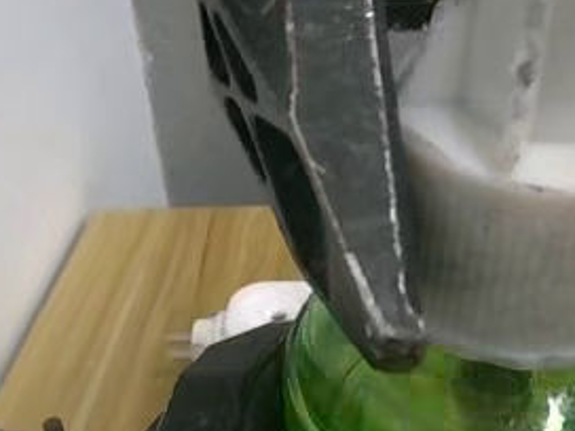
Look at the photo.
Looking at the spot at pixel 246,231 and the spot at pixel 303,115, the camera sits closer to the spot at pixel 303,115.
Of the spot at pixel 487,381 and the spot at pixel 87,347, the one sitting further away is the spot at pixel 87,347.
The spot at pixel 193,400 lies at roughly 72 mm from the camera.
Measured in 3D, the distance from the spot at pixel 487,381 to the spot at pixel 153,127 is 716 mm.
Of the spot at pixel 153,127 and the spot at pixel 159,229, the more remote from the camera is the spot at pixel 153,127.
